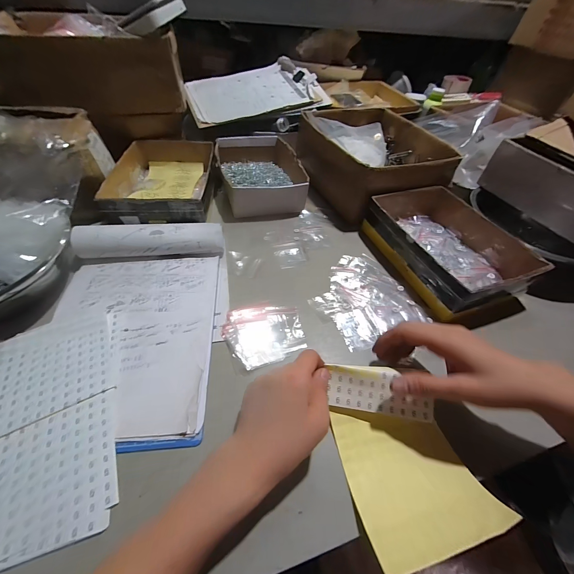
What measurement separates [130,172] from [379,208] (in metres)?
0.502

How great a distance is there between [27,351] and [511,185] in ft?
2.727

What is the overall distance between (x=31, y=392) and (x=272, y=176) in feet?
1.808

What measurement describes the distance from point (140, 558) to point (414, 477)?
0.811 ft

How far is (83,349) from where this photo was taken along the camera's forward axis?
315 millimetres

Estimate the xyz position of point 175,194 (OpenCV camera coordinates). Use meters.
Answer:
(-0.223, -0.186, 0.517)

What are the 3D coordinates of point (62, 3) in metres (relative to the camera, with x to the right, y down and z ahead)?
(-0.494, -0.625, 0.570)

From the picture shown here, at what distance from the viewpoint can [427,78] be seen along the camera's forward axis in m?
1.252

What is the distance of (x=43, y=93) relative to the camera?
506 millimetres

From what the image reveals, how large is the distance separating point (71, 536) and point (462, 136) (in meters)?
0.919

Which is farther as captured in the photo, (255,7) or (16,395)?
(255,7)

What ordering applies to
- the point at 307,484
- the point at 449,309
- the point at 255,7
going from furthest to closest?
1. the point at 255,7
2. the point at 449,309
3. the point at 307,484

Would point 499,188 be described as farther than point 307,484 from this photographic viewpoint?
Yes

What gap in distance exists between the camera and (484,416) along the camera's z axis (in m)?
0.341

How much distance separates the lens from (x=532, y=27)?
32.98 inches

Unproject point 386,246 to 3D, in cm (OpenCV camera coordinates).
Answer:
(18.1, -7.3, 47.0)

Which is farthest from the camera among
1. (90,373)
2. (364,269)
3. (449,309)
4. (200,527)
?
(364,269)

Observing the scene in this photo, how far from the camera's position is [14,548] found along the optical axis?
0.211 metres

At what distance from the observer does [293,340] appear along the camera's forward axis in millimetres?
357

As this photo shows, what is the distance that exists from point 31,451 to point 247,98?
0.785 metres

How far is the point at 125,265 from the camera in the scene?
40.2 cm

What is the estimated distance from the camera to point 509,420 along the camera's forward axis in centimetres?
32.6
